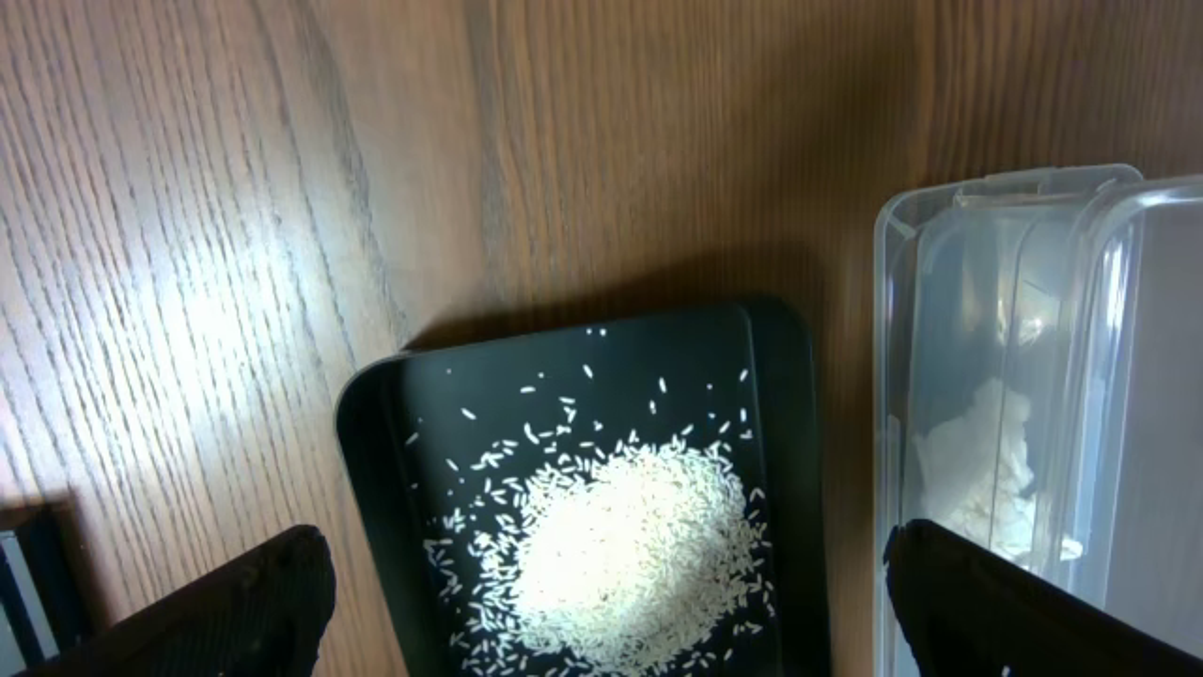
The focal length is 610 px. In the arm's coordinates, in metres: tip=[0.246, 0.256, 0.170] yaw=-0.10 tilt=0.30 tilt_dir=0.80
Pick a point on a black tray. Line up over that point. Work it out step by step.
Black tray: at (690, 348)
Where the gripper would land: (528, 324)
Error right in the picture ≈ 0.074 m
Error up in the picture ≈ -0.013 m
Picture right, in the arm's axes = (cos(yaw), sin(yaw)) = (cos(-0.10), sin(-0.10)) = (0.995, -0.100)
Picture up, in the arm's axes = (-sin(yaw), cos(yaw)) = (0.100, 0.995)
Move = error right · picture right + error up · picture up = 0.074 · (0.995, -0.100) + (-0.013) · (0.100, 0.995) = (0.072, -0.020) m
New position = tip + move = (0.246, 0.256) + (0.072, -0.020) = (0.318, 0.236) m
Length of the move = √(0.072² + (-0.020)²) = 0.075 m
Already lined up (within 0.02 m)? 0.075 ≥ 0.02, so no
